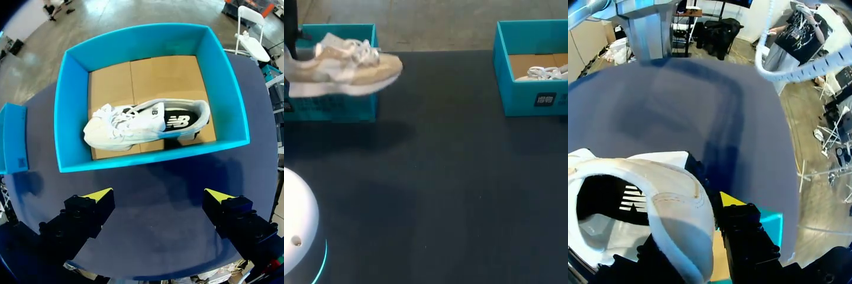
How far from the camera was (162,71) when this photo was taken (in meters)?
0.32

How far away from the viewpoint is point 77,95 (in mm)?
293

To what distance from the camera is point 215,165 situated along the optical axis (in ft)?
0.99

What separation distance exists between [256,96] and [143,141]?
1.454 feet

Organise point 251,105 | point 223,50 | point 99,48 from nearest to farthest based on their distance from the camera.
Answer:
point 223,50, point 99,48, point 251,105

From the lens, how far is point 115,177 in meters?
0.34

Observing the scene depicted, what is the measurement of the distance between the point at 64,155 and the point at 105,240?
1.163ft

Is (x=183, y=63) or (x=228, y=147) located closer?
(x=228, y=147)

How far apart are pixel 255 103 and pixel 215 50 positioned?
0.26 meters

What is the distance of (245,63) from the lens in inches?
11.35

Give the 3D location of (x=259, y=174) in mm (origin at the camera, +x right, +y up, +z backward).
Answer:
(403, -112, -278)

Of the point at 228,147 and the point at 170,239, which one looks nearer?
the point at 228,147

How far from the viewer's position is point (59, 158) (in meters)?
0.21

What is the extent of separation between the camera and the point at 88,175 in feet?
1.14

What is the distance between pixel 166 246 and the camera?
31.5cm

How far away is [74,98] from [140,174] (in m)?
0.27

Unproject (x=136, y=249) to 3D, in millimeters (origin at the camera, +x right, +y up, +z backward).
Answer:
(-36, -390, -328)

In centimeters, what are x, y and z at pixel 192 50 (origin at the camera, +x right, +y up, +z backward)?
(14.3, 28.5, -28.4)

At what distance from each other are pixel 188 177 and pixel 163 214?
0.14 meters

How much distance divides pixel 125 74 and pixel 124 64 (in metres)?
0.04

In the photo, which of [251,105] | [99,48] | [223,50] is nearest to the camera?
[223,50]

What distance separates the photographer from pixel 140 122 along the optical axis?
223 millimetres

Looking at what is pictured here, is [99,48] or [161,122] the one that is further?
[99,48]
